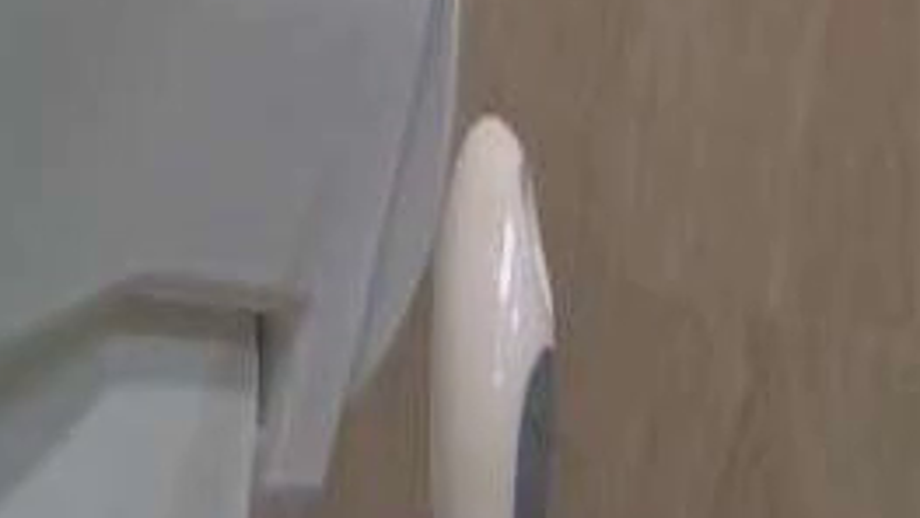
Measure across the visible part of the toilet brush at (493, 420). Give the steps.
Physical span ≈ 2.1 cm
Endpoints: (432, 420), (550, 420)
Span in the image = 550 - 432 = 118 px
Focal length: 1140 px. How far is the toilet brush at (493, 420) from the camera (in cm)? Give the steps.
Depth = focal length × physical span / span in the image = 1140 × 2.1 / 118 = 20.3 cm
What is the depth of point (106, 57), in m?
0.243
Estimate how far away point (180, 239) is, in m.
0.267
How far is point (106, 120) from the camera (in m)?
0.246
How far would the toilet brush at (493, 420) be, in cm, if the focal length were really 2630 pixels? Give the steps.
Depth = focal length × physical span / span in the image = 2630 × 2.1 / 118 = 46.8 cm
